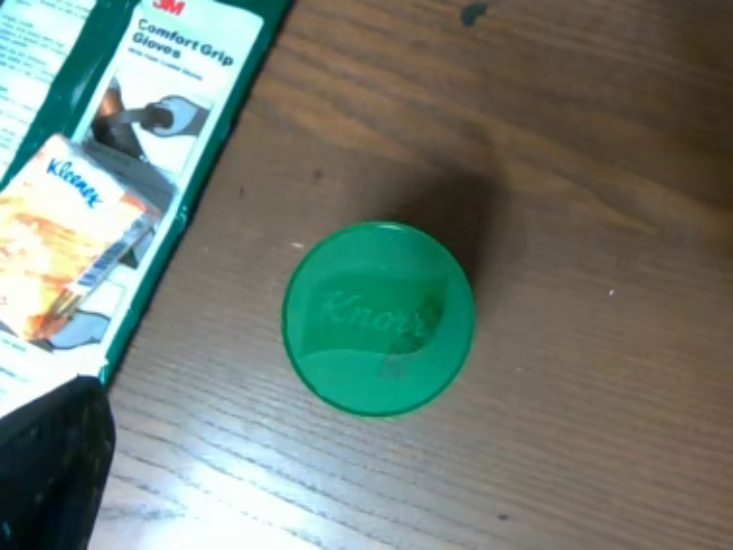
Operator: tcp to the package located at (143, 6) along the approach axis, how far
A: 245 millimetres B: 116 millimetres C: 515 millimetres D: 55 millimetres
Robot: A
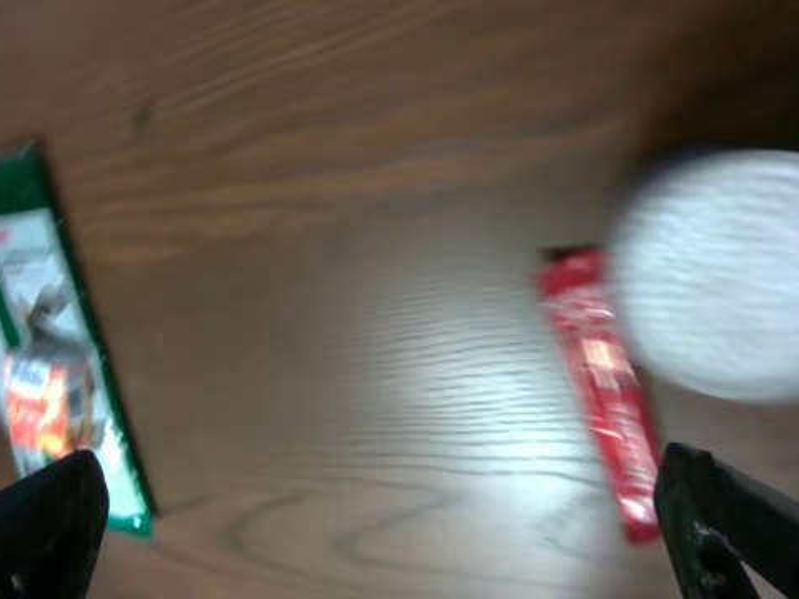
Operator: tcp to the green package located at (0, 240) along the approach axis, how far
A: 285 millimetres B: 565 millimetres C: 144 millimetres D: 1118 millimetres
Robot: A
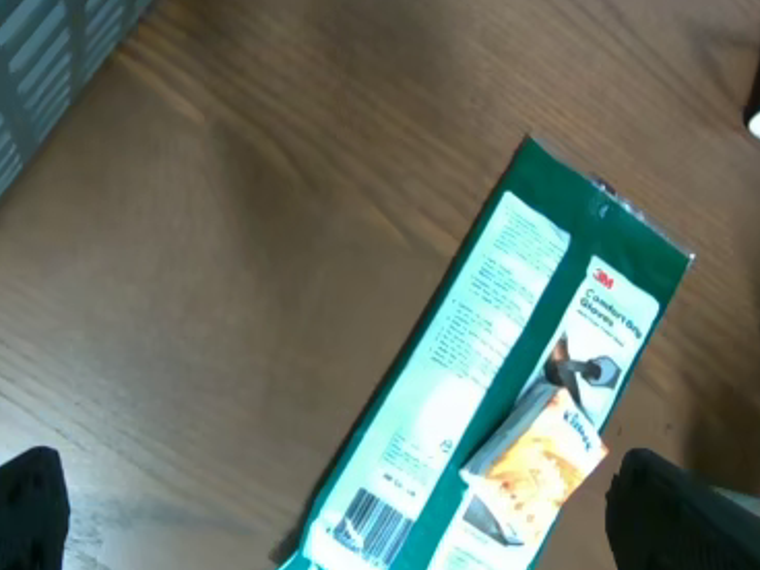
Operator: tcp to the package located at (540, 319) along the approach axis, how far
A: 592 millimetres B: 274 millimetres
Robot: B
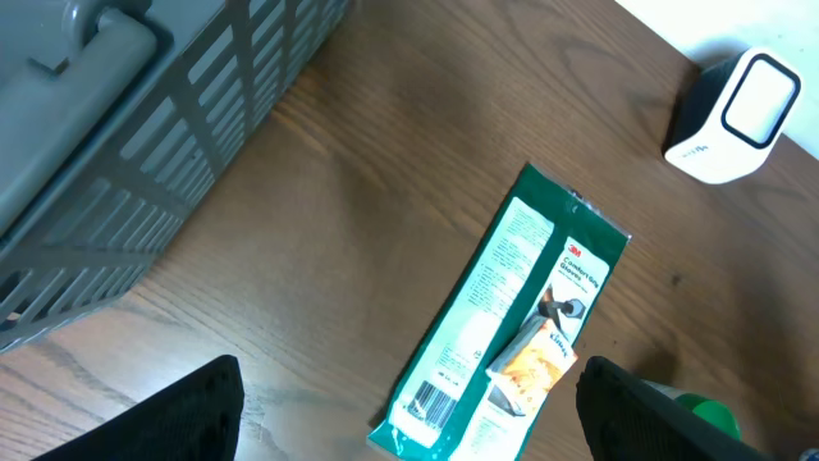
Operator: tcp to the green packet along the approach axis, how far
A: 600 millimetres B: 295 millimetres
Robot: B
